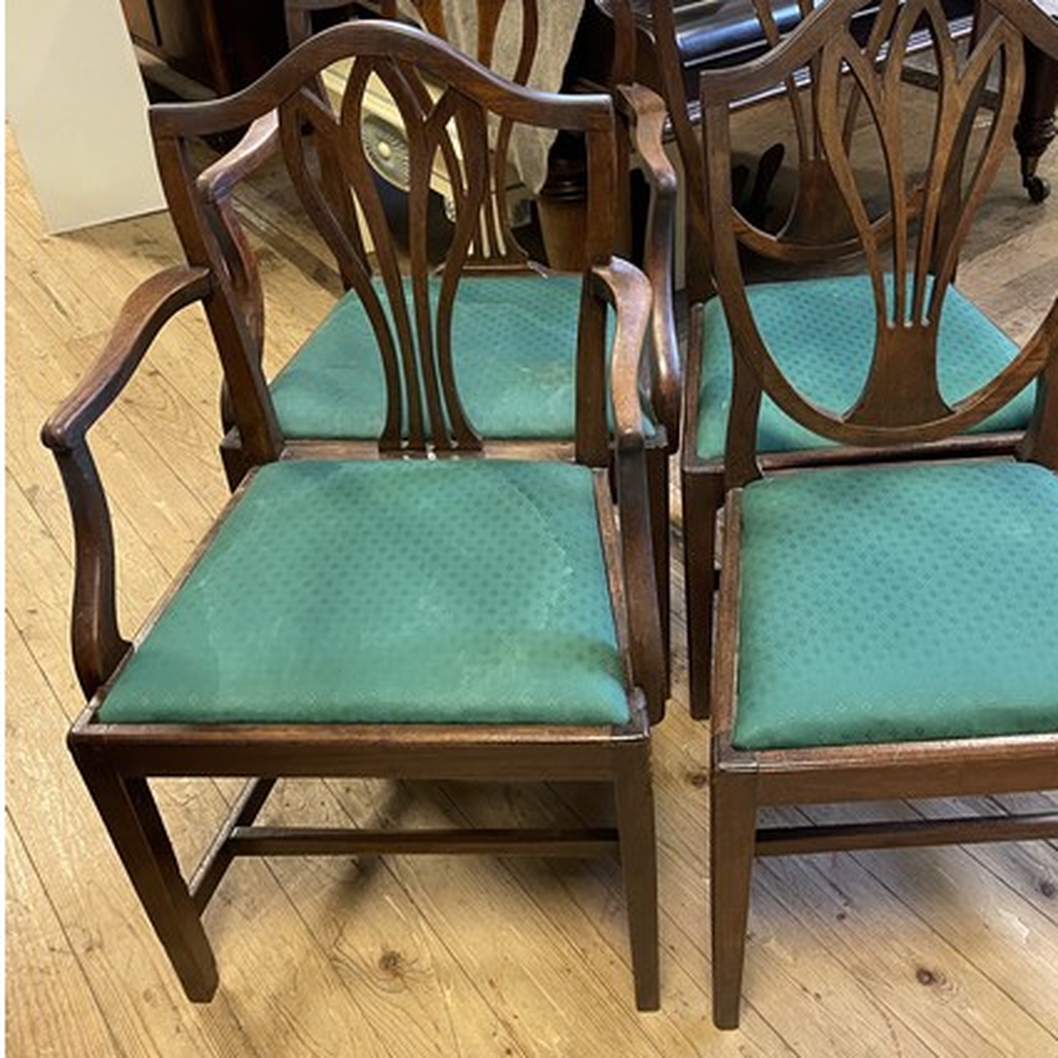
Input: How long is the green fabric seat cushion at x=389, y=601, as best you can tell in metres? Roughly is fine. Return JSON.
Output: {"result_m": 0.4}
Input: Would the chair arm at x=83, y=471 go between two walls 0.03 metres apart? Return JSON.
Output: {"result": false}
